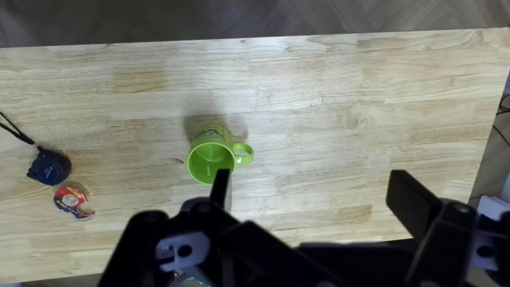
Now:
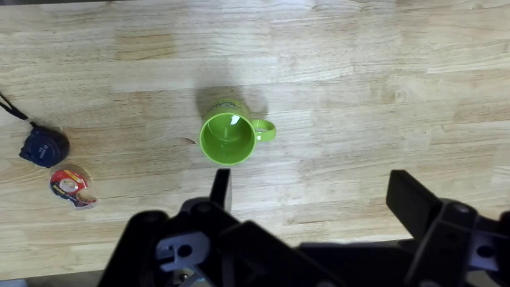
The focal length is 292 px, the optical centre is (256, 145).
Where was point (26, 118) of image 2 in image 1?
[33, 142]
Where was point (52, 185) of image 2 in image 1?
[56, 200]
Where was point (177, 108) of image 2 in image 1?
[168, 133]
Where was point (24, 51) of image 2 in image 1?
[32, 85]
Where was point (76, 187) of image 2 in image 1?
[77, 202]
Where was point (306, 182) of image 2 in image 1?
[282, 195]
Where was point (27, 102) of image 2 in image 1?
[34, 128]
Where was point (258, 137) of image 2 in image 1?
[238, 160]
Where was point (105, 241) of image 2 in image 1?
[103, 248]
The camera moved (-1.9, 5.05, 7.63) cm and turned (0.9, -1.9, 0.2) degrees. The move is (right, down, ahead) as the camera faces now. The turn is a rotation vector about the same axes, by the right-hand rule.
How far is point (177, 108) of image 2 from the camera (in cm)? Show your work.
In image 1: (168, 133)
Lens distortion: small
Without the rotation = (168, 133) rotated by (-0.9, 1.9, -0.2) degrees = (178, 138)
Shift in y = 138 - 108 = 30 px
Pixels from centre = 138 - 145 = -7 px
Depth = (focal length * move down - pixels from centre * move ahead) / shift = (292 * 5.05 - (-7) * 7.63) / 30 = (1474.6 - (-53.41)) / 30 = 1528.01 / 30 = 50.9 cm
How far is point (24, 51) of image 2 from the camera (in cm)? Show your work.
In image 1: (32, 85)
Lens distortion: small
Without the rotation = (32, 85) rotated by (-0.9, 1.9, -0.2) degrees = (47, 92)
Shift in y = 92 - 51 = 41 px
Pixels from centre = 92 - 145 = -53 px
Depth = (focal length * move down - pixels from centre * move ahead) / shift = (292 * 5.05 - (-53) * 7.63) / 41 = (1474.6 - (-404.39)) / 41 = 1878.99 / 41 = 45.8 cm
